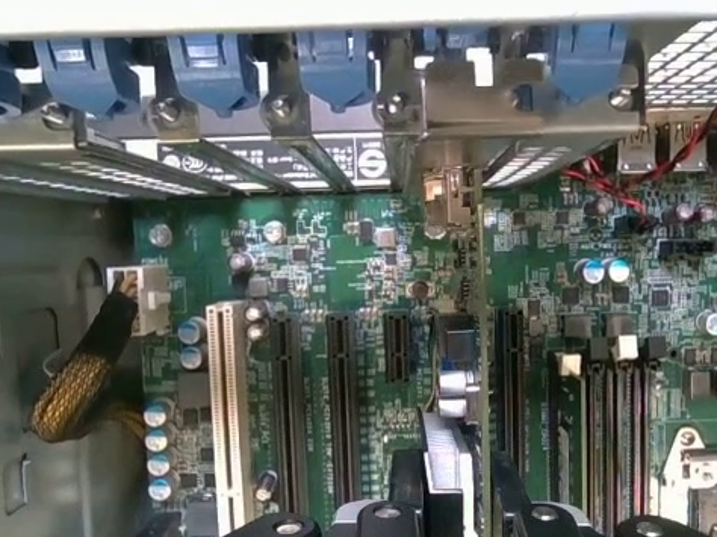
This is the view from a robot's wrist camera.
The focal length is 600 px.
distance from camera to the surface at (610, 256) (cm): 21.2
distance from camera to the surface at (111, 109) (cm): 10.5
distance from camera to the surface at (368, 288) (cm): 21.9
distance from camera to the surface at (569, 256) (cm): 21.3
distance from camera to the surface at (130, 384) (cm): 22.1
distance from camera to the surface at (351, 207) (cm): 21.9
range the surface at (569, 256) to the surface at (180, 123) (cm): 15.1
